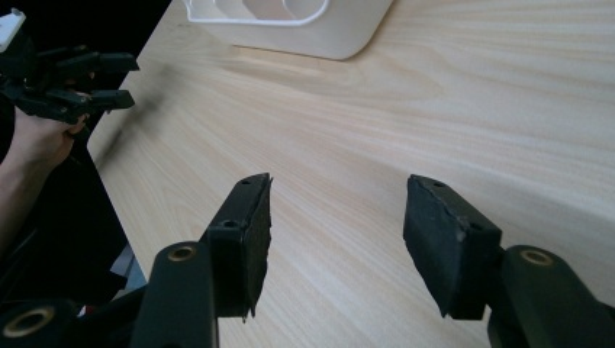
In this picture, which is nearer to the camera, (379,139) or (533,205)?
(533,205)

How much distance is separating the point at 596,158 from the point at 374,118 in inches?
4.25

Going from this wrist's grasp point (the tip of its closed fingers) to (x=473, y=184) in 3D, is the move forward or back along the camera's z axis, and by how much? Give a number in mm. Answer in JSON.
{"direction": "forward", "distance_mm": 37}

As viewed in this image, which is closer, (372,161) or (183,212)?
(372,161)

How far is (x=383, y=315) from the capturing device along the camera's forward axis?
15.3 cm

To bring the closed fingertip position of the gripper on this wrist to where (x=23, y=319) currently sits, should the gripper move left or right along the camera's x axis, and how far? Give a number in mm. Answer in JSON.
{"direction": "left", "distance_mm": 56}

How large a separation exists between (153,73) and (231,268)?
522 mm

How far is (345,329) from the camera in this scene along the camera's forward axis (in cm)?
16.1

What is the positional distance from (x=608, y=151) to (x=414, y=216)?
3.73 inches

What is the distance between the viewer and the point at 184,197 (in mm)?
304

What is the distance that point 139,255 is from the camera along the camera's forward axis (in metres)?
0.32

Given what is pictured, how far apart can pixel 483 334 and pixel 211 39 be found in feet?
1.36

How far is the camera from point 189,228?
280 mm

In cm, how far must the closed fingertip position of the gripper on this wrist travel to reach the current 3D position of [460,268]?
5.1

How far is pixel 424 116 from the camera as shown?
0.18 meters

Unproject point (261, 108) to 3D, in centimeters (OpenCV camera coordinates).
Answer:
(-4.0, -5.8, 27.8)

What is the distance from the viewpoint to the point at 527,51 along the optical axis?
0.511ft

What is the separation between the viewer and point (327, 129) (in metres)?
0.22

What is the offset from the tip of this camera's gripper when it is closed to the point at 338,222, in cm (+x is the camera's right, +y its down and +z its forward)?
(1.0, 2.2, 7.5)

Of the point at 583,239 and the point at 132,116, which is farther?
the point at 132,116

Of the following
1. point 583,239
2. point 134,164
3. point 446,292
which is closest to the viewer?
point 446,292

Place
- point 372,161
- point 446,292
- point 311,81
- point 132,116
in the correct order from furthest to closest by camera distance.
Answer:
point 132,116 → point 311,81 → point 372,161 → point 446,292

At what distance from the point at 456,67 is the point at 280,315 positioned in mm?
176

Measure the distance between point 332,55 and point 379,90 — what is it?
0.05 m

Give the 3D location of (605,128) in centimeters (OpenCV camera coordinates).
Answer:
(12.0, -1.8, 12.6)

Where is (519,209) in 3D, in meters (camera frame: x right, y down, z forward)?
(0.091, 0.015, 0.134)

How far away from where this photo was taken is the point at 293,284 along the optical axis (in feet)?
0.63
